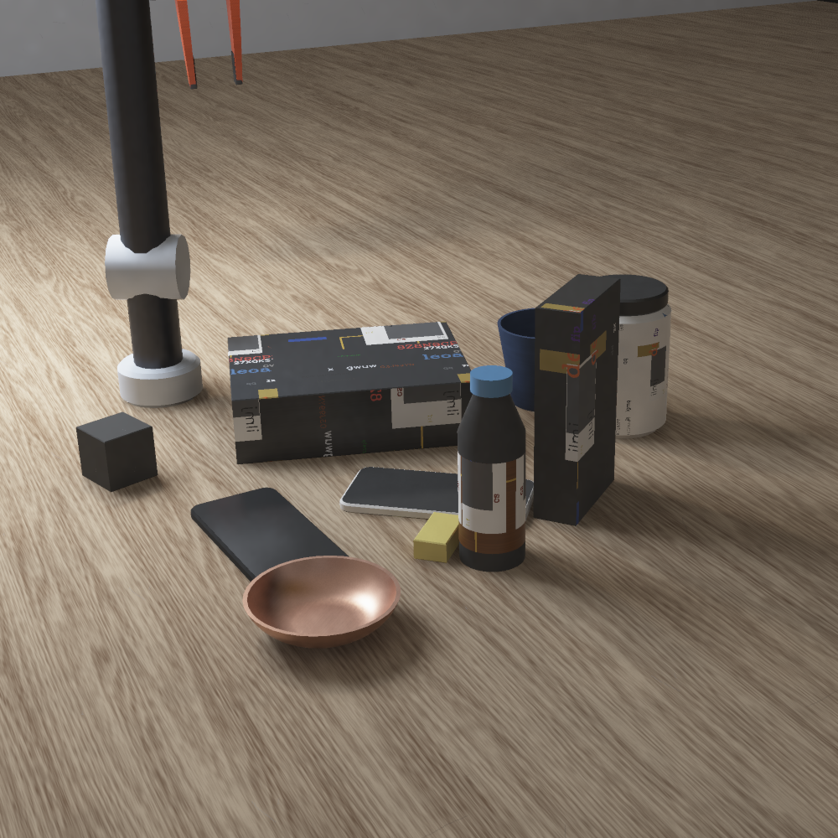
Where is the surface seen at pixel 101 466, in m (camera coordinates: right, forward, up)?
(-0.264, 1.151, -0.039)

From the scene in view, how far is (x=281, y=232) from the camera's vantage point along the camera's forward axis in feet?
6.187

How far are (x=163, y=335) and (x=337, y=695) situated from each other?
1.766 feet

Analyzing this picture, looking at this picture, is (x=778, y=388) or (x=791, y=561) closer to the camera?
(x=791, y=561)

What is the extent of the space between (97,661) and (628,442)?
0.520 metres

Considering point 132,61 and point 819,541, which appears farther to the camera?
point 132,61

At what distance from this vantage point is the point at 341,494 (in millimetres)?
1140

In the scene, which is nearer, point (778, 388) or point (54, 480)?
point (54, 480)

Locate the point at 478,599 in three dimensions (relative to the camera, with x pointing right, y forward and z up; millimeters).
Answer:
(42, 979, -128)

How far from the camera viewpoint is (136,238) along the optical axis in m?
1.270

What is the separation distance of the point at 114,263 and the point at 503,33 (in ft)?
8.408

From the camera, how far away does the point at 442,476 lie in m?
1.147

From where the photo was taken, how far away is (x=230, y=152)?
236.2 centimetres

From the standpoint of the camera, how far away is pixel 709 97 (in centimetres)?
271.7

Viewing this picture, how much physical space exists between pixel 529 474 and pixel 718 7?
3.146 meters

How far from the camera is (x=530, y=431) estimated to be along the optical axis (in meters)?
1.248

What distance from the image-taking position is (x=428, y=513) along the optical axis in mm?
1090
